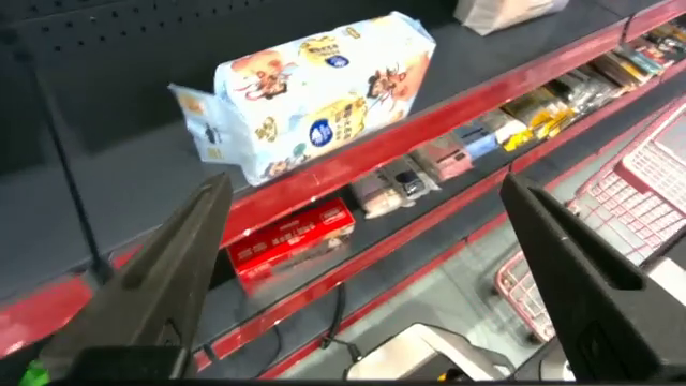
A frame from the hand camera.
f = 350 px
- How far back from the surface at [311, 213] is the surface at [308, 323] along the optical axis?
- 0.305 meters
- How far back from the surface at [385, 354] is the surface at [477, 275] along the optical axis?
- 0.338 meters
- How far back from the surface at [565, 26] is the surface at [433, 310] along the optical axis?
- 0.659 meters
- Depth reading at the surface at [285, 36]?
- 0.461 meters
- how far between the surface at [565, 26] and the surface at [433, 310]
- 0.936 meters
